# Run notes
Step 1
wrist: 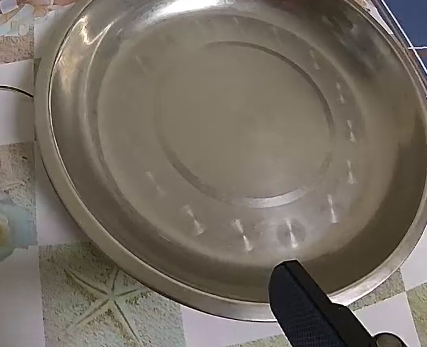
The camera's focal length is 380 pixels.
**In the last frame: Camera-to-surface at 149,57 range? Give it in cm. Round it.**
23 cm

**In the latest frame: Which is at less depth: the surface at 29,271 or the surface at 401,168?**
the surface at 29,271

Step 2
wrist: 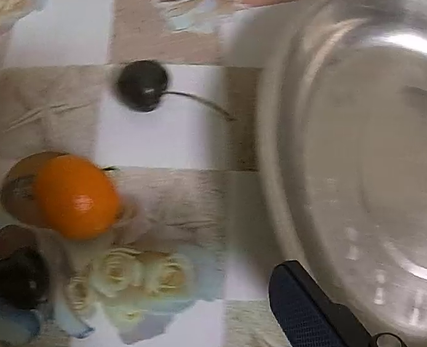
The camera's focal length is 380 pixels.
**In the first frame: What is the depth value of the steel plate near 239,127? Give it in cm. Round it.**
22 cm

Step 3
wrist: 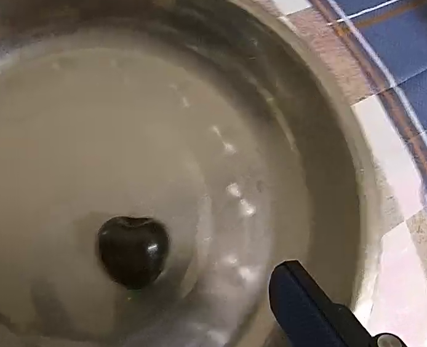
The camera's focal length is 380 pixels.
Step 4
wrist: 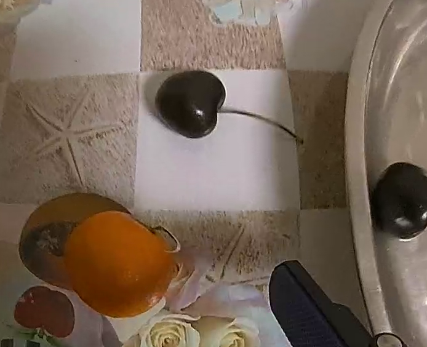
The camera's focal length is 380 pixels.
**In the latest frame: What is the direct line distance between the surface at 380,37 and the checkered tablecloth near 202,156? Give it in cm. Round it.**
9 cm

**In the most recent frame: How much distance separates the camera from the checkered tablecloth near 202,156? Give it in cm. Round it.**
15 cm

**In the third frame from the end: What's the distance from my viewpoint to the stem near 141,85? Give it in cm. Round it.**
18 cm

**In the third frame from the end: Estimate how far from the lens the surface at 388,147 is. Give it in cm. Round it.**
20 cm

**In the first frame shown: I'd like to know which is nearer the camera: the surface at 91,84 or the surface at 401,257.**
the surface at 401,257

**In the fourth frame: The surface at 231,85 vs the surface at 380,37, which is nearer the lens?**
the surface at 380,37

